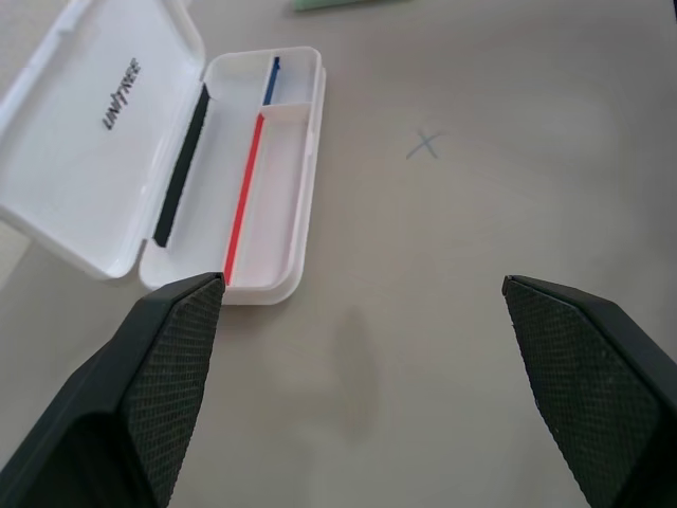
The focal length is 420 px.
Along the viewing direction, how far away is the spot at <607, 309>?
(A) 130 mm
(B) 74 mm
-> B
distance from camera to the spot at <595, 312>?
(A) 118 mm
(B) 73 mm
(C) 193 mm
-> B
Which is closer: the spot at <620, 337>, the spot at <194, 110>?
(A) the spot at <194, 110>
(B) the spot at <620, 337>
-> B
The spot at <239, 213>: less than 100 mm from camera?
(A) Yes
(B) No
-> B
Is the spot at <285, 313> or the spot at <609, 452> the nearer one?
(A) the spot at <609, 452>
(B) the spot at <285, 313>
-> A
